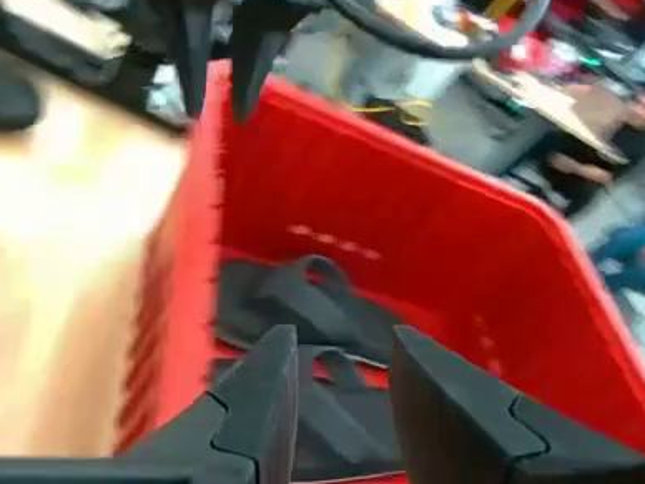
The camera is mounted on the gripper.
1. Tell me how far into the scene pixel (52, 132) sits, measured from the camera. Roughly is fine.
574 millimetres
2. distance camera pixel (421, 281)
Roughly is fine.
688 millimetres
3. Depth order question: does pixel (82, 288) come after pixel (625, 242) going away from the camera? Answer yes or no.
no
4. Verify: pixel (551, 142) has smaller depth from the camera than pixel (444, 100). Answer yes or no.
yes
